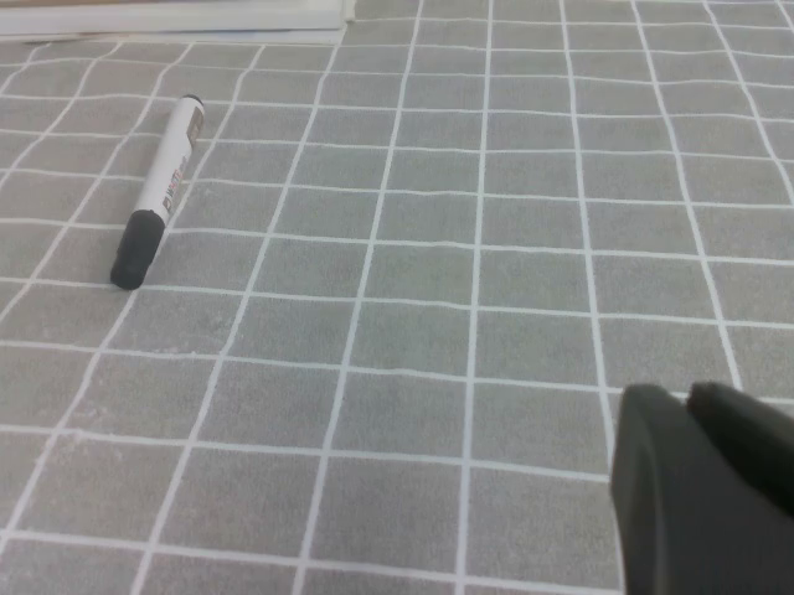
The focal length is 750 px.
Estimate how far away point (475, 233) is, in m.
0.341
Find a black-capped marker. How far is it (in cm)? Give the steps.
Location: (159, 192)
Edges: (143, 186), (174, 198)
Size in the image = sqrt((174 - 143)^2 + (198 - 186)^2) = 33 px
True size: about 1.5 cm
Distance from the camera = focal length * true size / size in the image = 750 * 1.5 / 33 = 34.1 cm
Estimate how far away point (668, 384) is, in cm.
27.4
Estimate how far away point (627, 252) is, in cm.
32.8
